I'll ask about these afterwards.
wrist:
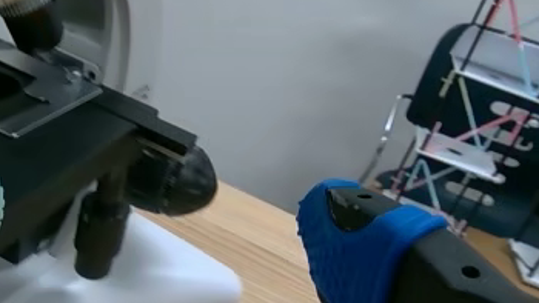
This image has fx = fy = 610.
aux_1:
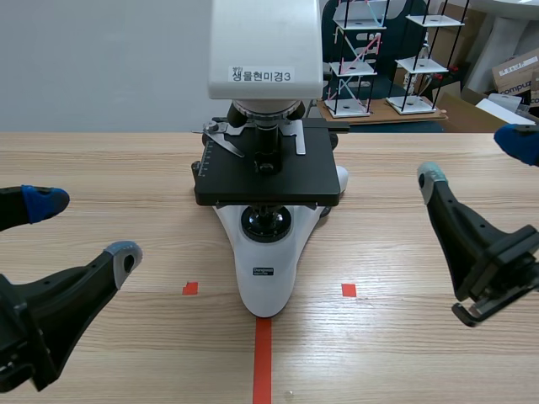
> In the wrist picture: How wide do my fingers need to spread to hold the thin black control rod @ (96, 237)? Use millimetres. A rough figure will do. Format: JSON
{"result_mm": 26}
